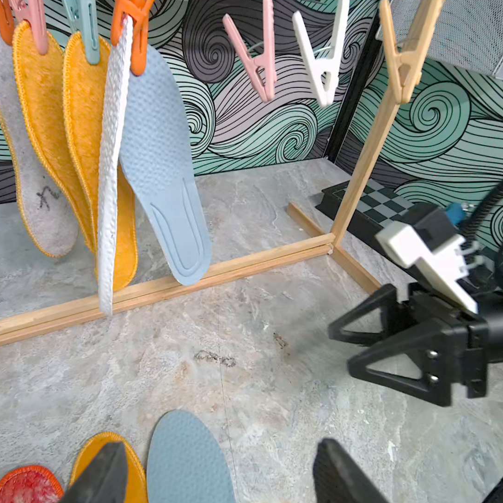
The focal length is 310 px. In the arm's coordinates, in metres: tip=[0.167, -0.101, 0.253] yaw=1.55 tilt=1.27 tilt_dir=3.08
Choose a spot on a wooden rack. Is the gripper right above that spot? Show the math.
Wooden rack: pixel (146, 293)
Going straight down, the gripper lands: below the image
Error right in the image ~ -0.073 m
Error up in the image ~ 0.271 m
Image right, in the arm's axes = (cos(yaw), sin(yaw)) = (cos(1.55), sin(1.55)) = (0.021, 1.000)
Image up, in the arm's axes = (-sin(yaw), cos(yaw)) = (-1.000, 0.021)
Move = error right * image right + error up * image up = -0.073 * (0.021, 1.000) + 0.271 * (-1.000, 0.021) = (-0.273, -0.067) m
New position = tip + move = (0.167, -0.101) + (-0.273, -0.067) = (-0.106, -0.168) m
Distance to move = sqrt((-0.273)**2 + (-0.067)**2) = 0.281 m
Lined up (within 0.02 m)? 0.281 >= 0.02, so no
